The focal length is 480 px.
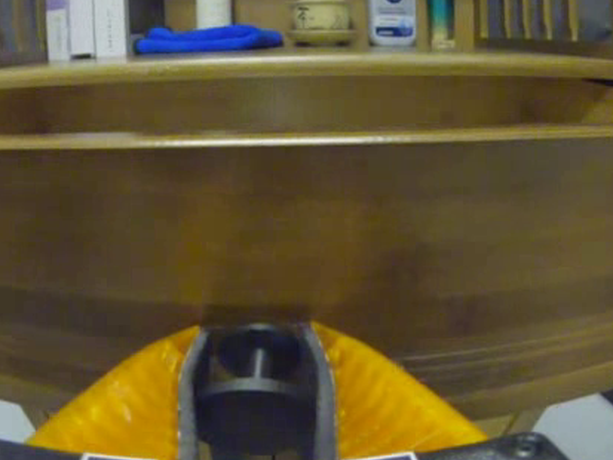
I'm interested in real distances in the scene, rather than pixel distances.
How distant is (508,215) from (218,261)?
8.6 centimetres

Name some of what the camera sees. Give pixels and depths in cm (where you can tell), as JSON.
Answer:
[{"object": "drawer", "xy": [279, 239], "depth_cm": 13.4}, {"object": "small lidded pot", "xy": [321, 15], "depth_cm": 49.3}, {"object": "dark round knob", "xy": [254, 380]}, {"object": "folded blue cloth", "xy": [208, 39], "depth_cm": 44.7}, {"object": "bench", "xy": [279, 69], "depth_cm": 26.3}]

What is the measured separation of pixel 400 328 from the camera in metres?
0.151

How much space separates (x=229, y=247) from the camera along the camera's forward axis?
0.134 meters

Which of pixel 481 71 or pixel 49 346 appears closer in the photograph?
pixel 49 346

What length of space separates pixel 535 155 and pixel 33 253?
0.509ft

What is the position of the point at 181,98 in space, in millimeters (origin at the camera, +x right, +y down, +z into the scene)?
(-87, -104, 315)

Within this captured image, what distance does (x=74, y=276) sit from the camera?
13.6cm

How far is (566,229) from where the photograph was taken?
139mm

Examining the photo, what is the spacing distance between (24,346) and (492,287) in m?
0.162

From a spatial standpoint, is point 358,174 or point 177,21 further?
point 177,21

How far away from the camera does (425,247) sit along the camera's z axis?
0.453 ft

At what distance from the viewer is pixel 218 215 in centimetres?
13.0

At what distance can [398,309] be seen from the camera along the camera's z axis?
147mm

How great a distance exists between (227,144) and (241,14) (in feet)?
1.741

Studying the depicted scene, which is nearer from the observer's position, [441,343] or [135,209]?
[135,209]

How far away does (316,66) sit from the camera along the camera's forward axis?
26.2 centimetres

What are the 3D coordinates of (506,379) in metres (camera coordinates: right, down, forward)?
(0.077, 0.069, 0.165)
